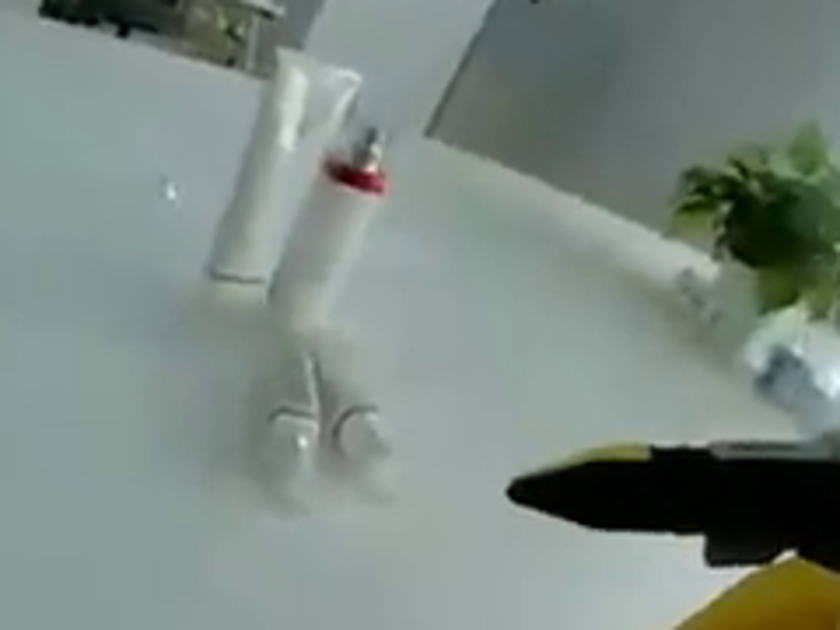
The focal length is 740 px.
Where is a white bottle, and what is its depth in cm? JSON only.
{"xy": [348, 197], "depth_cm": 47.5}
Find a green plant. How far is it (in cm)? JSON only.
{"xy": [775, 208], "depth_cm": 103.2}
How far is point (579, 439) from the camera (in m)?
0.601
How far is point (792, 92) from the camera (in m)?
2.422
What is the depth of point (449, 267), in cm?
81.1
